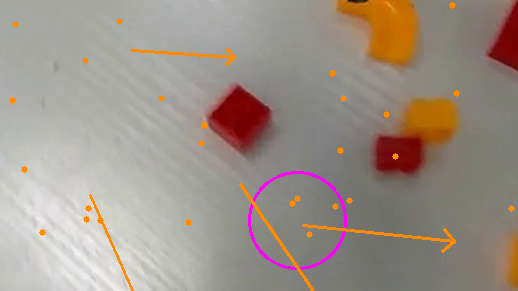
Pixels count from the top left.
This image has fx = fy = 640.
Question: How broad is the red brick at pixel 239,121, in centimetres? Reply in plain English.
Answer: The red brick at pixel 239,121 is roughly 2 centimeters across.

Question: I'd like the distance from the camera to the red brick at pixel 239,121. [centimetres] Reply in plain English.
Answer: The red brick at pixel 239,121 appears at a camera distance of 22 centimeters.

